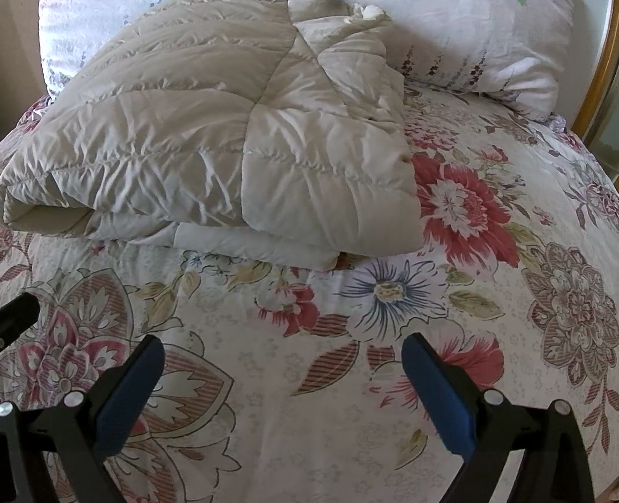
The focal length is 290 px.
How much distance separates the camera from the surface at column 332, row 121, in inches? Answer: 5.0 in.
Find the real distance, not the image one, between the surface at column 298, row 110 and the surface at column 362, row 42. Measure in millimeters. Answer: 103 mm.
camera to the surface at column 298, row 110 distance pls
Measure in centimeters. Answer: 12.8 cm.
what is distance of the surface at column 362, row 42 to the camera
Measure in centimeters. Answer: 16.7 cm.
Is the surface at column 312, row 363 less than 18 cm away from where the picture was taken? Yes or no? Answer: Yes.
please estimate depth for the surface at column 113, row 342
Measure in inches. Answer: 4.8 in.
